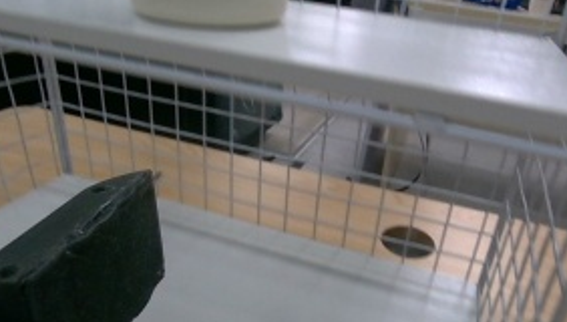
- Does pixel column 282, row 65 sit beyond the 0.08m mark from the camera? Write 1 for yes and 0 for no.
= 1
